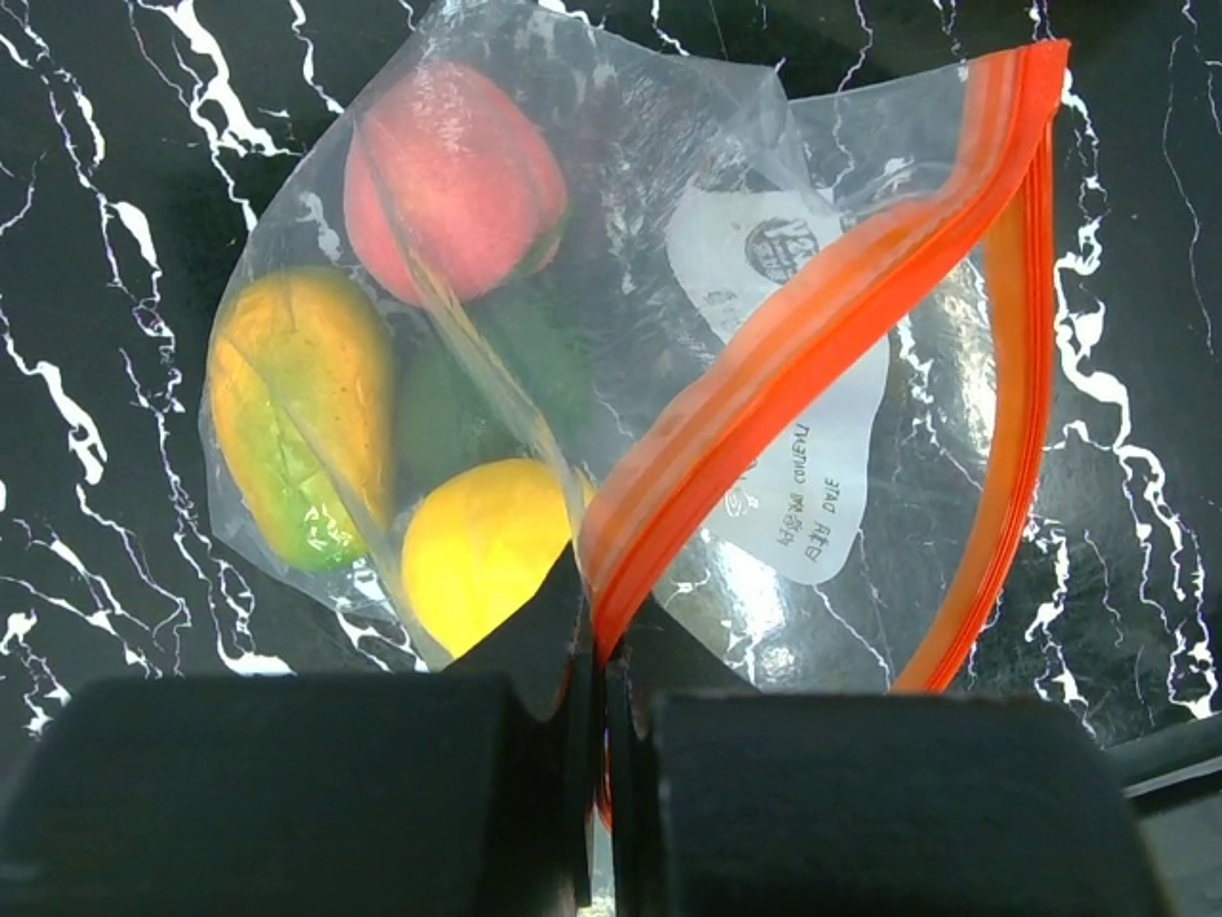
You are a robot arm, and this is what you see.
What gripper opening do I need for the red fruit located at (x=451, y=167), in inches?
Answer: 3.3 in
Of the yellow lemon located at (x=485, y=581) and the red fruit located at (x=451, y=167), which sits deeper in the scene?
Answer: the red fruit
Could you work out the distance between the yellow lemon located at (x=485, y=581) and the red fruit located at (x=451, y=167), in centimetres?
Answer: 16.2 cm
